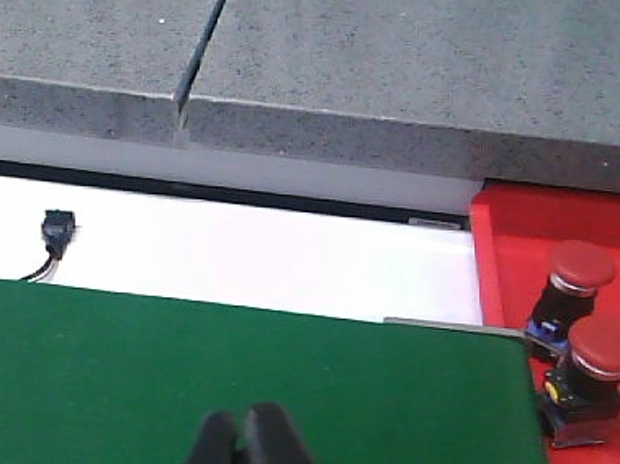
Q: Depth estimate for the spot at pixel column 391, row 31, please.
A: 64.4cm
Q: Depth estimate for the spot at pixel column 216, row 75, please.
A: 57.5cm
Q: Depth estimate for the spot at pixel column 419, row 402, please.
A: 40.0cm
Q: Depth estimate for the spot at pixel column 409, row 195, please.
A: 60.3cm
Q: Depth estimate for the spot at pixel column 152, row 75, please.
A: 56.9cm
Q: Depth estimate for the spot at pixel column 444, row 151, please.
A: 56.0cm
